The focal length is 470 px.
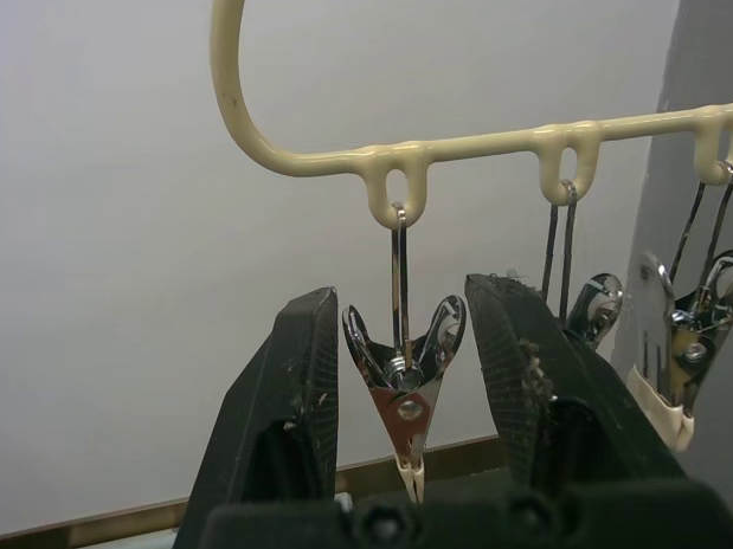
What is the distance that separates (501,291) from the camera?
0.09 metres

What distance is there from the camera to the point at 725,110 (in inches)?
6.19

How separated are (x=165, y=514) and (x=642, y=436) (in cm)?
108.0

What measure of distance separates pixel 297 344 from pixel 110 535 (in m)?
1.12

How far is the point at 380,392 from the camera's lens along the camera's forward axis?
128mm

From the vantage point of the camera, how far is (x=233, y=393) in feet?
0.23

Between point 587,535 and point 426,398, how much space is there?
78 millimetres

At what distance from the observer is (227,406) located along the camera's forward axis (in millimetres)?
70

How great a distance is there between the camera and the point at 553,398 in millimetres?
66

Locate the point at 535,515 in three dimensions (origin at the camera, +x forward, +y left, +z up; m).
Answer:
(0.054, -0.020, -0.028)

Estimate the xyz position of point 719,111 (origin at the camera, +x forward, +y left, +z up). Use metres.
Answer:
(0.158, -0.122, 0.056)

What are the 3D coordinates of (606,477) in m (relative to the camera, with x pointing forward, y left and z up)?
(0.066, -0.035, -0.029)

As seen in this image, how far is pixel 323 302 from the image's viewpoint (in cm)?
9.2

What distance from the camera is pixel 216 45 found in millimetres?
96

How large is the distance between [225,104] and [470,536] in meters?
0.09

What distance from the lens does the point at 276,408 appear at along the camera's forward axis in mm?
67
